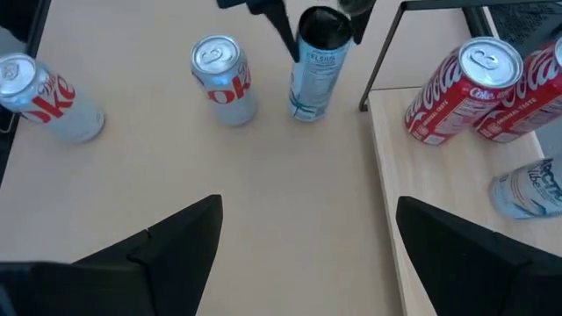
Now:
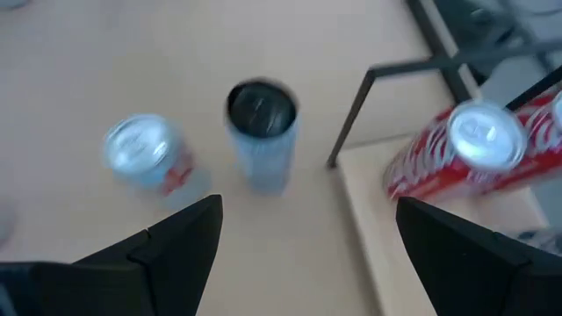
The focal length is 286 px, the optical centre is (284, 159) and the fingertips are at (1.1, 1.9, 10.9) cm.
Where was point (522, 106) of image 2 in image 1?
[534, 53]
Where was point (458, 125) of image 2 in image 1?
[468, 54]
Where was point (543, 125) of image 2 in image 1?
[544, 62]
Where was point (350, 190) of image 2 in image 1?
[375, 127]
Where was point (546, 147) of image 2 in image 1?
[545, 79]
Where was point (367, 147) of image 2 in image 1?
[394, 89]
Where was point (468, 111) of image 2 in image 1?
[477, 42]
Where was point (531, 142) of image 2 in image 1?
[533, 77]
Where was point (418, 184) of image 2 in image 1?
[432, 108]
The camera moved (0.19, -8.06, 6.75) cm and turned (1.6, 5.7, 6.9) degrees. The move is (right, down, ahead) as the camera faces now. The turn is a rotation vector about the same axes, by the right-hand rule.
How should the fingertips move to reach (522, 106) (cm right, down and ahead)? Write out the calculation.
In image 1: (534, 53)
Lens distortion: small
Without the rotation = (534, 53) rotated by (-1.6, -5.7, -6.9) degrees = (473, 44)
Parallax in y = 44 − 106 = -62 px
Pixels from centre = 44 − 159 = -115 px
Depth = (focal length × move down − pixels from centre × move ahead) / parallax = (286 × (-8.06) − (-115) × 6.75) / (-62) = (-2305.16 − (-776.25)) / (-62) = -1528.91 / (-62) = 24.7 cm
Right of the camera ≈ 20.8 cm
Down from the camera ≈ -4.7 cm
From the fingertips = (right, down, depth) − fingertips = (20.8, -4.7, 24.7) − (1.1, 1.9, 10.9) = (19.7, -6.6, 13.8) cm
Between the fingers? no
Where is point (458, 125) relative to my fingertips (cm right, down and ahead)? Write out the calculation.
In image 1: (468, 54)
Lens distortion: small
Without the rotation = (468, 54) rotated by (-1.6, -5.7, -6.9) degrees = (416, 50)
Parallax in y = 50 − 125 = -75 px
Pixels from centre = 50 − 159 = -109 px
Depth = (focal length × move down − pixels from centre × move ahead) / parallax = (286 × (-8.06) − (-109) × 6.75) / (-75) = (-2305.16 − (-735.75)) / (-75) = -1569.41 / (-75) = 20.9 cm
Right of the camera ≈ 12.9 cm
Down from the camera ≈ -2.6 cm
From the fingertips = (right, down, depth) − fingertips = (12.9, -2.6, 20.9) − (1.1, 1.9, 10.9) = (11.8, -4.5, 10.0) cm
Between the fingers? no
